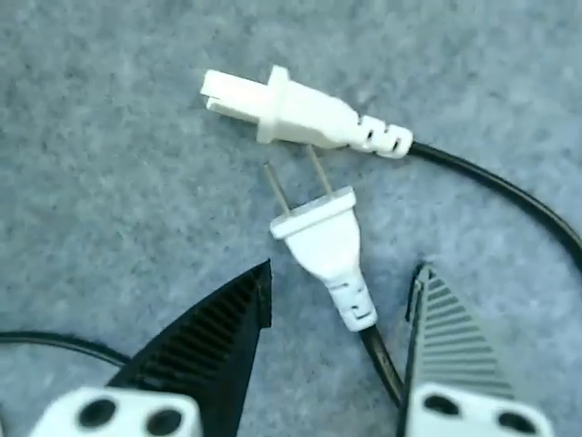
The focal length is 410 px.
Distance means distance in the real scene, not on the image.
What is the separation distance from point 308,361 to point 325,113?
0.228 feet

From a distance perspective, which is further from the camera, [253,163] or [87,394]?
[253,163]

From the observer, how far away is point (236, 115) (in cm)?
10.5

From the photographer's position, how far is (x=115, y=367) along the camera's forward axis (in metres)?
0.125

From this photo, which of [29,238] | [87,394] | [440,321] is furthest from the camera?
[29,238]

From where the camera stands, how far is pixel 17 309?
124 mm

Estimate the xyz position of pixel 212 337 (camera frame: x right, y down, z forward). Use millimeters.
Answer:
(-18, 27, 96)

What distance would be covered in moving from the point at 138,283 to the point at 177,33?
6.9 cm

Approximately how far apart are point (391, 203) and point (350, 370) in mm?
49

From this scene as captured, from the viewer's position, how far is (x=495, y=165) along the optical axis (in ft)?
0.341

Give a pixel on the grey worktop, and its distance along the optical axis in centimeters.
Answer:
[109, 182], 11.3 centimeters

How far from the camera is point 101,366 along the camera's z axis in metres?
0.125

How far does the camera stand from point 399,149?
0.105m

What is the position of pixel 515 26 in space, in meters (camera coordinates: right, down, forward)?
(0.053, -0.046, 0.097)

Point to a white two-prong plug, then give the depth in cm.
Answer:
(321, 245), 11.0 cm

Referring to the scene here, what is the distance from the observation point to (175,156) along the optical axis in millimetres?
110

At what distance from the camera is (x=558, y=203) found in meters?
0.104

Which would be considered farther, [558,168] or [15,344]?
[15,344]

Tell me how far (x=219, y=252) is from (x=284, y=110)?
0.139ft
